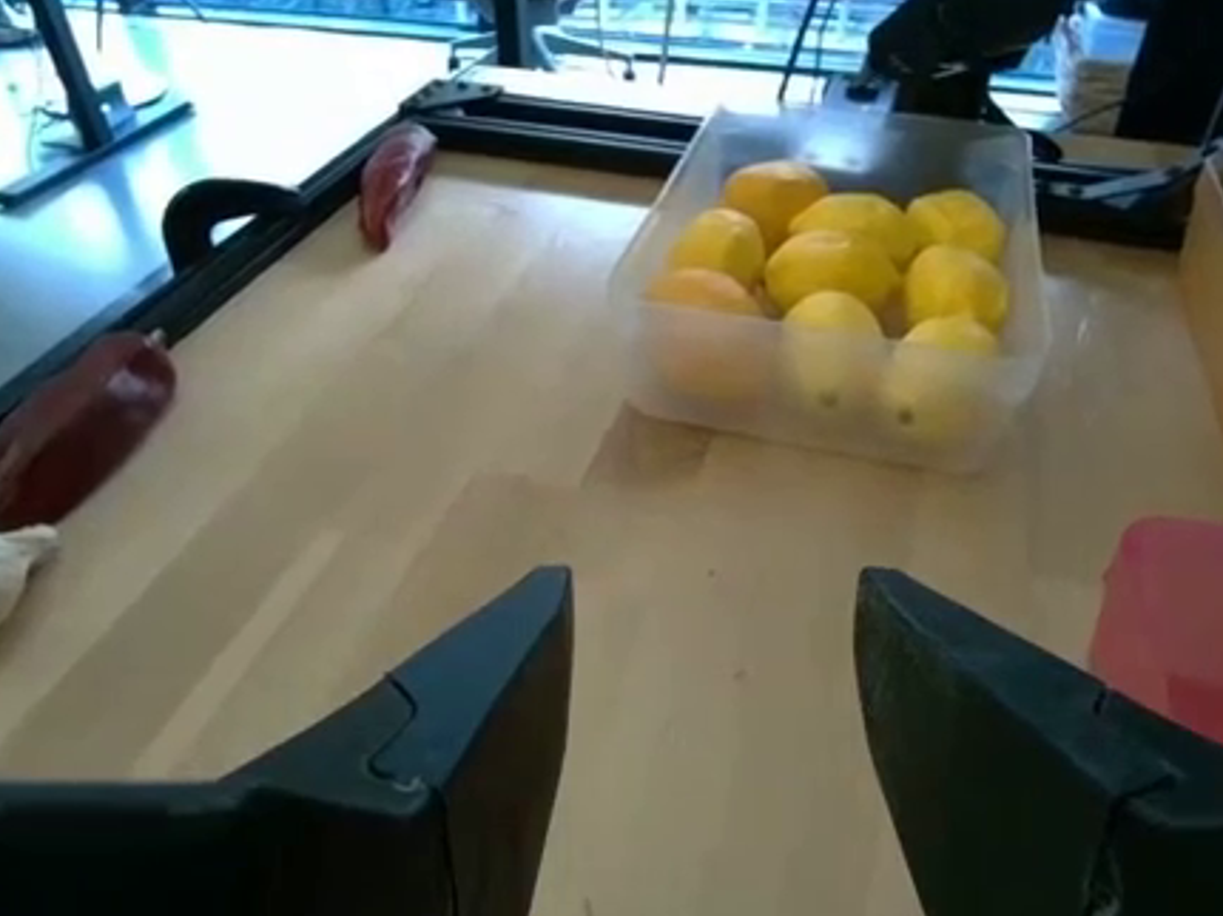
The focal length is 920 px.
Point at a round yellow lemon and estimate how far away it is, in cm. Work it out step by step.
Pixel: (854, 214)
Endpoints: (813, 206), (916, 239)
Size in the image = sqrt((916 - 813)^2 + (239 - 206)^2) = 108 px
Real size: about 5.8 cm
Distance = focal length * real size / size in the image = 920 * 5.8 / 108 = 49.4 cm
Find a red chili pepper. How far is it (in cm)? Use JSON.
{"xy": [399, 163], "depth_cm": 59.1}
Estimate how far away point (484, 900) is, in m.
0.072
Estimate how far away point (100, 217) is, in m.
2.482
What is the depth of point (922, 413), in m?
0.395
